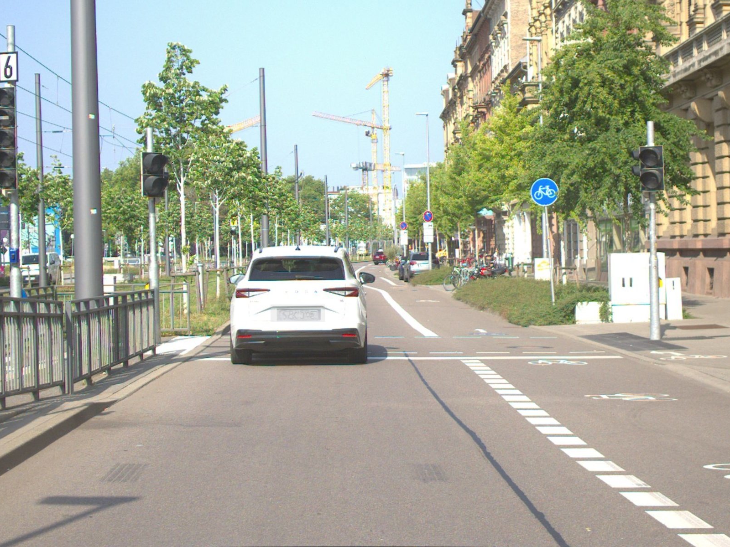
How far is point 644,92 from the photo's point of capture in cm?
3491

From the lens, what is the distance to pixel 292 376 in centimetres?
1839

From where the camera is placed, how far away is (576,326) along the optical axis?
3062 centimetres

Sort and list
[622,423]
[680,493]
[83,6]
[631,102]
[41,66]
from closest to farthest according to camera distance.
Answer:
1. [680,493]
2. [622,423]
3. [83,6]
4. [41,66]
5. [631,102]

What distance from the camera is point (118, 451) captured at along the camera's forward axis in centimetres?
1154

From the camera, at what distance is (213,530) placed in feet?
27.2

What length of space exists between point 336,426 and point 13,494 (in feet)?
13.5

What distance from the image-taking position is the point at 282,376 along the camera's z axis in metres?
18.4

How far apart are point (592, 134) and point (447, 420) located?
72.5 ft

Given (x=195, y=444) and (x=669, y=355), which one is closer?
(x=195, y=444)

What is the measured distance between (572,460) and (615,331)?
699 inches

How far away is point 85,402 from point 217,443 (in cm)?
249

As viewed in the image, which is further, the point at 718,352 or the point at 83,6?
the point at 718,352

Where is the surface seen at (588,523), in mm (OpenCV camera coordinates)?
(1227, 1367, 8597)

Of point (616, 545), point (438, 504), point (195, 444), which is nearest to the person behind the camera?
point (616, 545)

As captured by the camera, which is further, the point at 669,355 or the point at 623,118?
the point at 623,118

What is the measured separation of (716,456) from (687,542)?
3.26 metres

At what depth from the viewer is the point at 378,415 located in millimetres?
14015

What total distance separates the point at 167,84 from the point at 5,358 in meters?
22.4

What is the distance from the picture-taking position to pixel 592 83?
3531cm

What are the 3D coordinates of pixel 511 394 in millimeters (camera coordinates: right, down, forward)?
(1495, 1232, 15941)

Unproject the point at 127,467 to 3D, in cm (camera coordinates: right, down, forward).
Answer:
(-165, 133, 1080)

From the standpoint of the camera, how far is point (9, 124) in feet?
67.1
